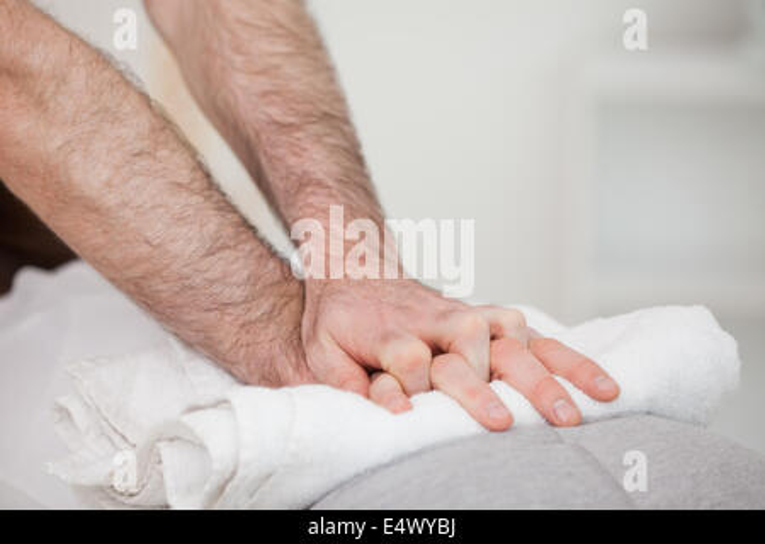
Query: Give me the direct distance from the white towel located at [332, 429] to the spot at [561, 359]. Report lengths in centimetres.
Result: 17.9
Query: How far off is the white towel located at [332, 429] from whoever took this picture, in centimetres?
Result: 71.8
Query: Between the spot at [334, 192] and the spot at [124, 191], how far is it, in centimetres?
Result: 19.3
